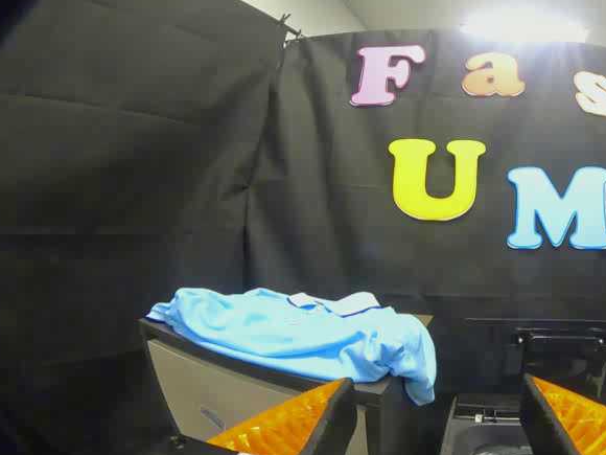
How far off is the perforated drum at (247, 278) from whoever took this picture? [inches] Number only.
not in this picture

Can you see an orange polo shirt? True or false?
false

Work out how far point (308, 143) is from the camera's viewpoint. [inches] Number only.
45.6

